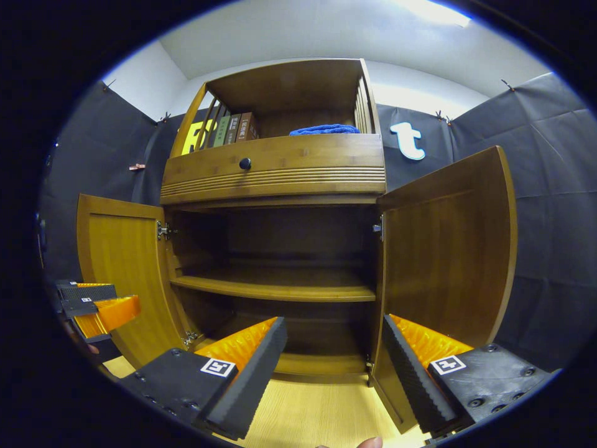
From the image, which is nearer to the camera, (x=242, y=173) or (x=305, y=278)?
(x=242, y=173)

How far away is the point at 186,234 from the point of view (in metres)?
0.555

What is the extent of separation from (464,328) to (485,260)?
0.079m

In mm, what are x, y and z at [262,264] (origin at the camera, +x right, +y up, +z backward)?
(-148, -181, -772)

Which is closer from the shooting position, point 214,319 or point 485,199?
point 485,199

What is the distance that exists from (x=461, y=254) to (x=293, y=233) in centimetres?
64.7

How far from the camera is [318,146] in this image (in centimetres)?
39.0

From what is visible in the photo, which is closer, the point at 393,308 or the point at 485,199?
the point at 485,199

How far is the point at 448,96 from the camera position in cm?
92.4

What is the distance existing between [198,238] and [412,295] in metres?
0.637

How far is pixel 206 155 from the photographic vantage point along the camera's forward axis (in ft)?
1.418

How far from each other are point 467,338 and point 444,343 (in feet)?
0.279

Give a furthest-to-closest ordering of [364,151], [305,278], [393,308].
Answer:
[305,278]
[364,151]
[393,308]

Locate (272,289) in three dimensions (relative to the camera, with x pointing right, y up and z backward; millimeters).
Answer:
(-68, -177, -460)

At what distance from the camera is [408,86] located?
0.973m

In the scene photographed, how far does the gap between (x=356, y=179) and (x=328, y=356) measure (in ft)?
1.941

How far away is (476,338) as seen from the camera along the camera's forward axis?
90mm

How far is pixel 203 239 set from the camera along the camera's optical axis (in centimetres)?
64.7

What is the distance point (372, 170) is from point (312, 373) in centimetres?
62.0

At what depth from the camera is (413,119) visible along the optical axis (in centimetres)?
93.8

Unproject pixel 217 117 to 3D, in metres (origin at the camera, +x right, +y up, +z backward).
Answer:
(-0.354, 0.493, -0.670)

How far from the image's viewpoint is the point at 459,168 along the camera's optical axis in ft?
0.427

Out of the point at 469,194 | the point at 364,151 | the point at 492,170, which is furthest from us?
the point at 364,151
